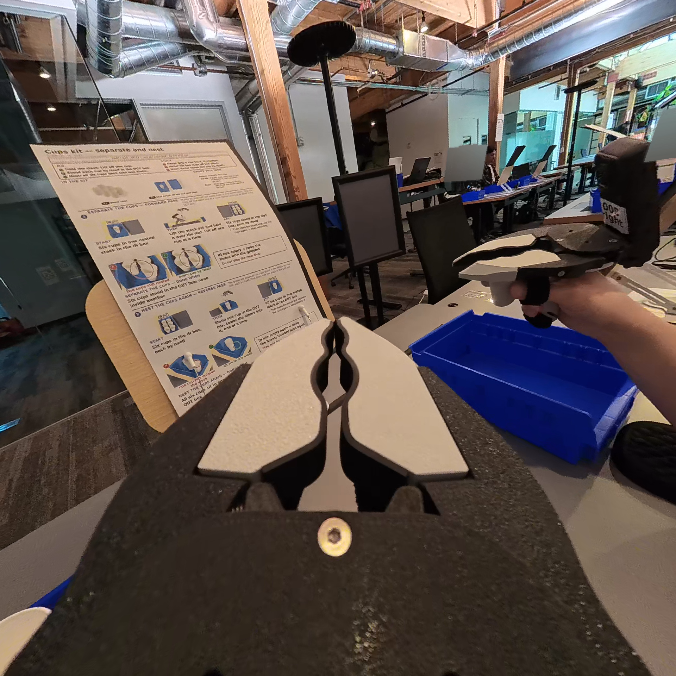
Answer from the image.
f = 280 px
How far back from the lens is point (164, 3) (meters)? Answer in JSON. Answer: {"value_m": 2.61}
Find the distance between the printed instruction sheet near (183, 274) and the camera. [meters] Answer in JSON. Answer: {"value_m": 0.42}
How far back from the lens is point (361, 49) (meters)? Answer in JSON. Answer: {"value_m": 3.52}
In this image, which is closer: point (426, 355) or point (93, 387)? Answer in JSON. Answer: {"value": "point (426, 355)"}
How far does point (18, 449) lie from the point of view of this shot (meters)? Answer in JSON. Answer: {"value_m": 1.94}
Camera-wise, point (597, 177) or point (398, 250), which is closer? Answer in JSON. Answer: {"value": "point (597, 177)"}
